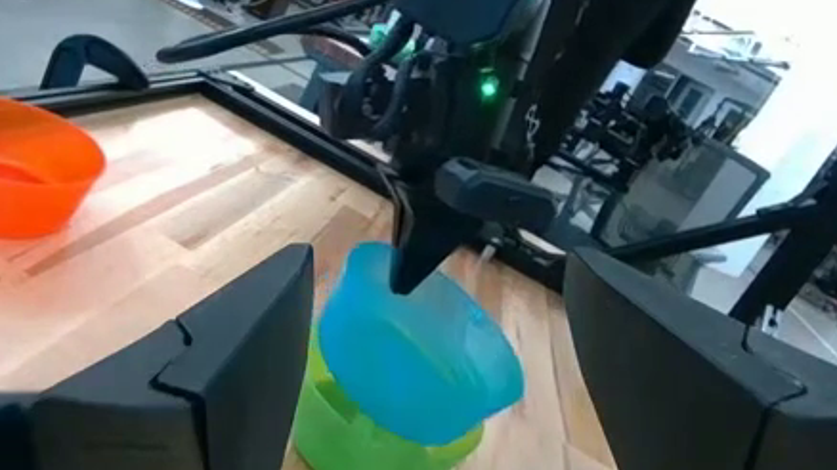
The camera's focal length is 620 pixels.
Query: Could you work out how far sideways the hand has to go to line up with the green bowl at pixel [379, 467], in m?
Result: Left by 0.018 meters.
Query: In the direction the gripper is pointing, how far off is the green bowl at pixel [379, 467], in m?
Result: 0.153 meters.
Query: What is the remaining forward travel for the fingers to reach the blue bowl at pixel [417, 352], in m?
Result: 0.163 meters.
Query: How should the TCP move vertically in its camera image, up or down, to point straight at the green bowl at pixel [379, 467]?
Result: Down.
